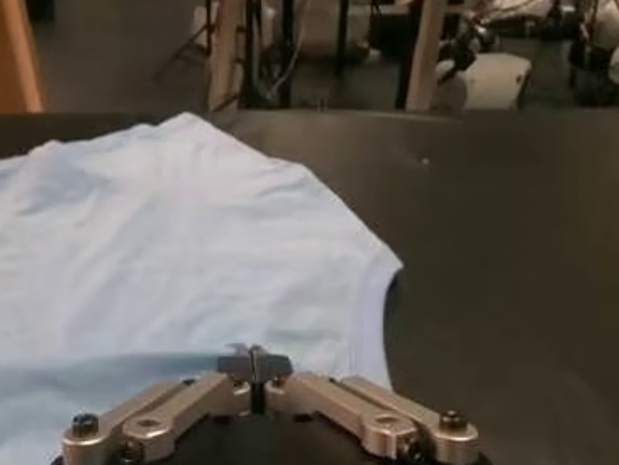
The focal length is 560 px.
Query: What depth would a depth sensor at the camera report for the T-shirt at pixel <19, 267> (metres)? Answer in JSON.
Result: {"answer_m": 0.318}
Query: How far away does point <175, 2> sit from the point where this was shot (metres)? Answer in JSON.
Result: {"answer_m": 4.848}
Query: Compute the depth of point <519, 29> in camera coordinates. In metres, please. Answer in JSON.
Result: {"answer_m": 1.327}
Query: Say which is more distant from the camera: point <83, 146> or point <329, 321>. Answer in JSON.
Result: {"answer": "point <83, 146>"}
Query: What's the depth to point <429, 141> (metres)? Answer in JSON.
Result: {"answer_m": 0.504}
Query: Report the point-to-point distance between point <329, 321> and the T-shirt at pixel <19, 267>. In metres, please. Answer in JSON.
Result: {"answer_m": 0.189}
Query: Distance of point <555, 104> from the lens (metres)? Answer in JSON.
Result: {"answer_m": 3.024}
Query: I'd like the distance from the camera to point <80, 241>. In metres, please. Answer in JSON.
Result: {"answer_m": 0.343}
